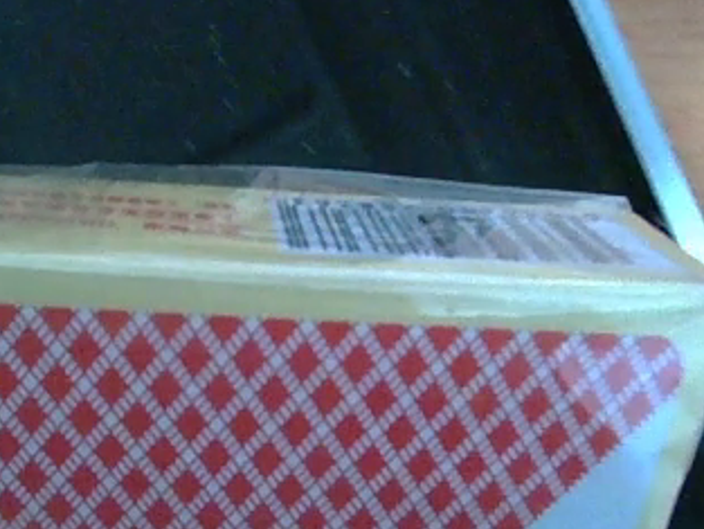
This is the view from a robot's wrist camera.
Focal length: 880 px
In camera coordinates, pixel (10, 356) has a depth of 5.9 centimetres.
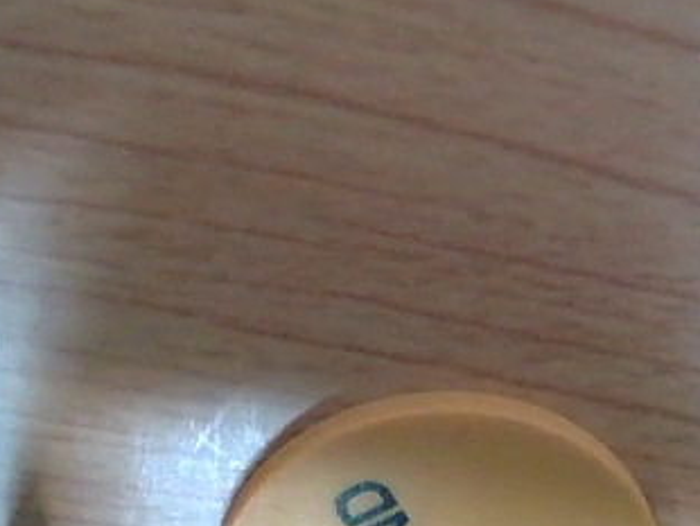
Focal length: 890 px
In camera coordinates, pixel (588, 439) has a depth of 8.9 centimetres.
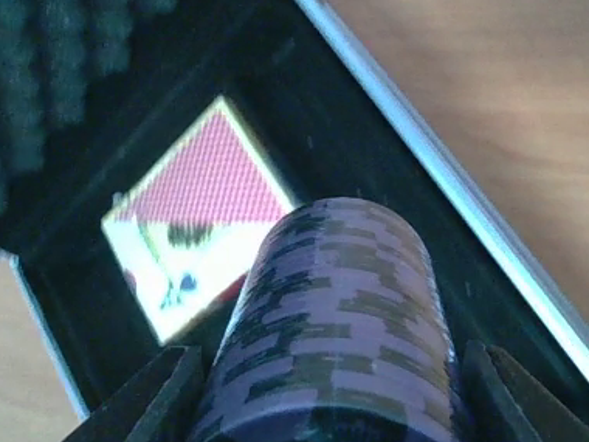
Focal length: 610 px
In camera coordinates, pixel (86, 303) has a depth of 30.5 centimetres.
